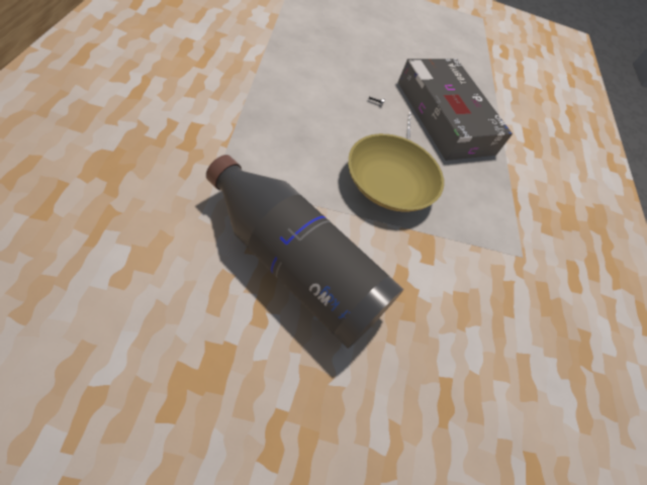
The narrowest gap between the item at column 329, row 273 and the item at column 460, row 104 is 21 cm.
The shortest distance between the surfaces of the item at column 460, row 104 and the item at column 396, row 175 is 4 cm.
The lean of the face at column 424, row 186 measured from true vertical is 51°.
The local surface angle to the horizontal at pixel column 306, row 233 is 12°.
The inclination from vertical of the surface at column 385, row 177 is 90°.
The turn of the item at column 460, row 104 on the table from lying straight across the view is 71°.
